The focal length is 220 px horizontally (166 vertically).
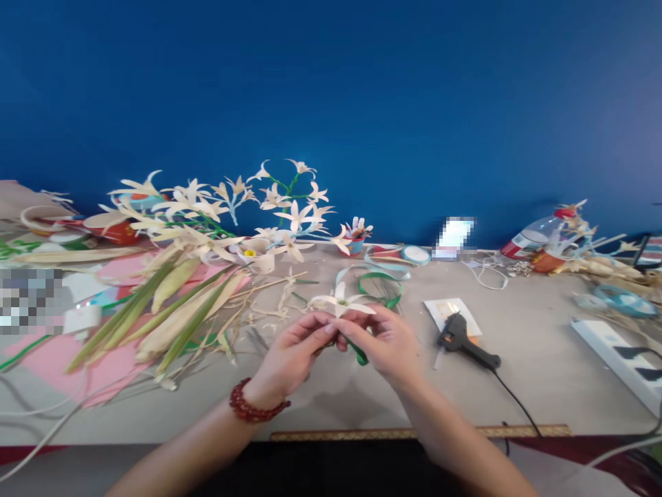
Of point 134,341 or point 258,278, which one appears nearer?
point 134,341

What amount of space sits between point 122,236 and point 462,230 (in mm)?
838

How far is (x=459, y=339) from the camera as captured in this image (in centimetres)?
38.7

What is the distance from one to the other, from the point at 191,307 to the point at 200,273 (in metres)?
0.131

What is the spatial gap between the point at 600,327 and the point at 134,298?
0.935m

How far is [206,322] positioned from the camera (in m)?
0.417

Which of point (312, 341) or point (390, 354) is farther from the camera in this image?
point (312, 341)

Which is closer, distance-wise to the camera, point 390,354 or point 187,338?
point 390,354

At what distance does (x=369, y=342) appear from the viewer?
0.232m

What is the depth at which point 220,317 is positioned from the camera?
1.405 ft

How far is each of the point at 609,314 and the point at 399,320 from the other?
0.631 m

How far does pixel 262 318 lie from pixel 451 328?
0.364 m

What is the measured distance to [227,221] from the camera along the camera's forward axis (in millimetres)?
455

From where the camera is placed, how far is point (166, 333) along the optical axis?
368 millimetres

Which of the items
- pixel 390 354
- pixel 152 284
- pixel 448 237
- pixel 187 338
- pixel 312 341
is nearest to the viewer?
pixel 390 354

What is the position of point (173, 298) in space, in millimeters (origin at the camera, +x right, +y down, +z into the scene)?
(-307, 131, 446)

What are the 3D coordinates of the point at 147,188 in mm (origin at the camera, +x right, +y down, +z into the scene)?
(-227, -100, 283)

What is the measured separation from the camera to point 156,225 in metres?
0.274

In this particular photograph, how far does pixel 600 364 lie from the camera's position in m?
0.380

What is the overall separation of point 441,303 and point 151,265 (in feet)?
2.051

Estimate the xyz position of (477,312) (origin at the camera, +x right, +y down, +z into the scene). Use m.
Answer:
(0.332, 0.190, 0.469)

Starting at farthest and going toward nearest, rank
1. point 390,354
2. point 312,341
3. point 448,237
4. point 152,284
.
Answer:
point 448,237
point 152,284
point 312,341
point 390,354

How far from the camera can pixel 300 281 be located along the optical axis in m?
0.489
